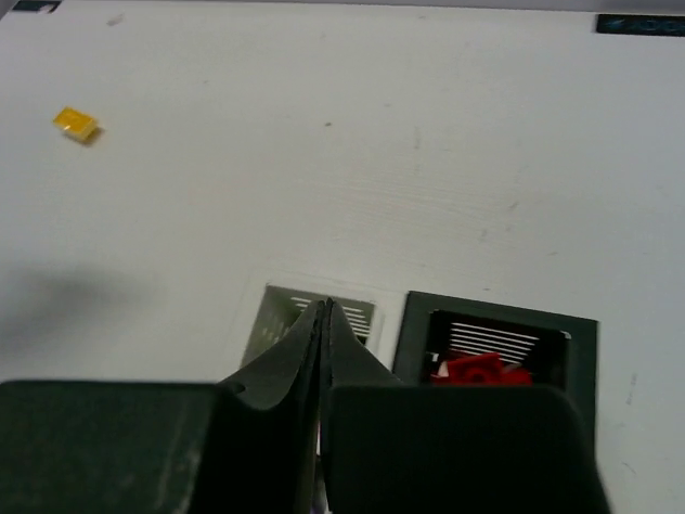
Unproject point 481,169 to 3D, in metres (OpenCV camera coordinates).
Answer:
(0.145, -0.091, 0.442)

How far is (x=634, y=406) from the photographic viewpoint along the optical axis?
1.053ft

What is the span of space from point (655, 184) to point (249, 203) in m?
0.410

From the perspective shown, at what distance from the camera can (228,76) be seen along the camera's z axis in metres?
0.588

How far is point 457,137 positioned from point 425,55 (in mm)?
138

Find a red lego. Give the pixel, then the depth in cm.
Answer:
(478, 369), 26.0 cm

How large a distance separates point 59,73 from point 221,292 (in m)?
0.517

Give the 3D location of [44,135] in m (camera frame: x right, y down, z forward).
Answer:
(-0.429, -0.176, 0.610)

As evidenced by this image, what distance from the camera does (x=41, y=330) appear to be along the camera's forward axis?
462 millimetres

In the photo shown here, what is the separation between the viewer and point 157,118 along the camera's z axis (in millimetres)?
577

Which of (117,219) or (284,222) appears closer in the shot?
(284,222)

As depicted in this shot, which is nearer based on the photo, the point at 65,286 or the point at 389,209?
the point at 389,209

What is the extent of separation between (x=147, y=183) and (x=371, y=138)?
0.281m

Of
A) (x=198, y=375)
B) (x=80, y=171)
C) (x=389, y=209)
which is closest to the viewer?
(x=198, y=375)

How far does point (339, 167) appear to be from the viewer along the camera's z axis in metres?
0.480

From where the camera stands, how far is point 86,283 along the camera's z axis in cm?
47.8

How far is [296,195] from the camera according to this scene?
474 millimetres

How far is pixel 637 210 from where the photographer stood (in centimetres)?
39.0
